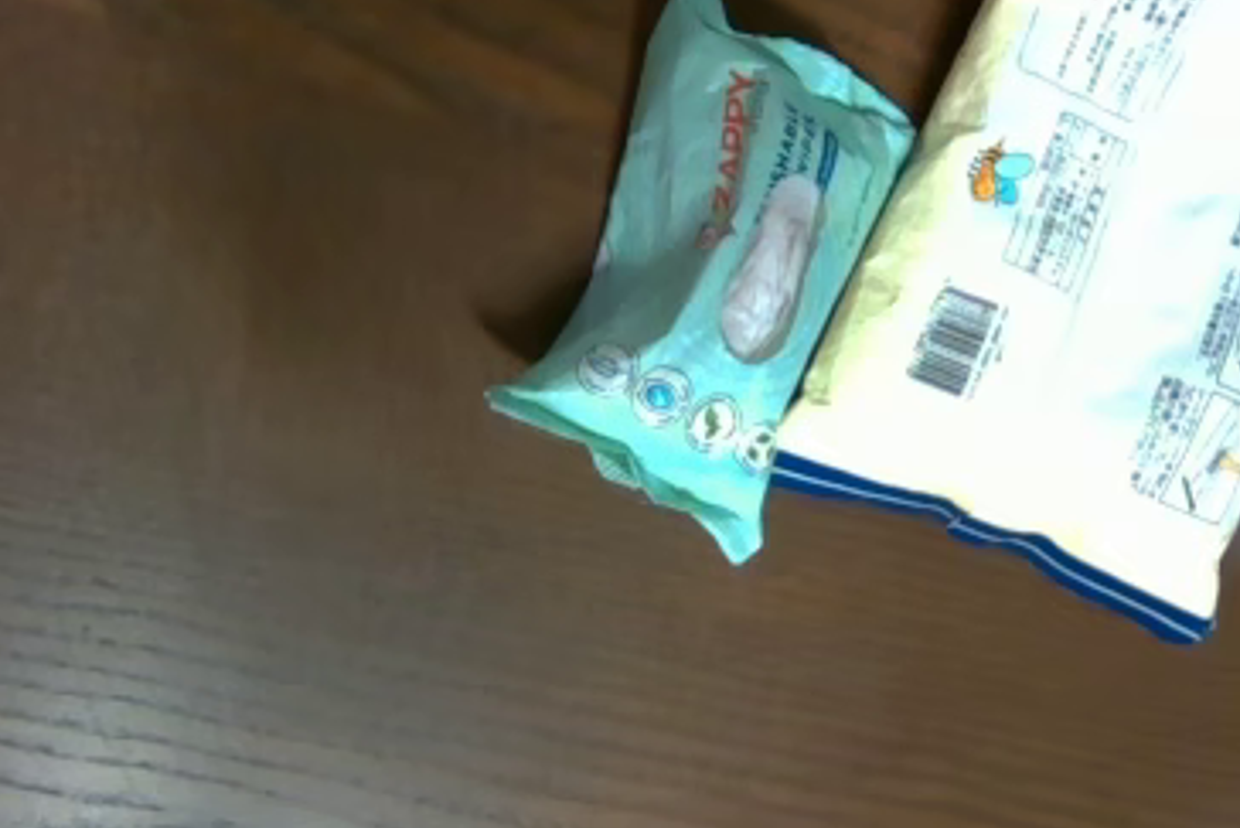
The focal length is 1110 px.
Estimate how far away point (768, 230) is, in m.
0.25
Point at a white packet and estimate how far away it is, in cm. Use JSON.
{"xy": [1050, 376], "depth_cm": 26.9}
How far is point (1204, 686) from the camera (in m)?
0.35
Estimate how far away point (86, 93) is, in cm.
24.4
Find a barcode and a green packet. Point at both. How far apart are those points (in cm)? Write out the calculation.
Barcode: at (958, 328), depth ≈ 26.9 cm
Green packet: at (771, 141), depth ≈ 25.0 cm
Difference across the image ≈ 6.2 cm
Depth difference = 26.9 - 25.0 = 1.9 cm
Total distance = √(difference across the image² + depth difference²) = √(6.2² + 1.9²) = 6.5 cm
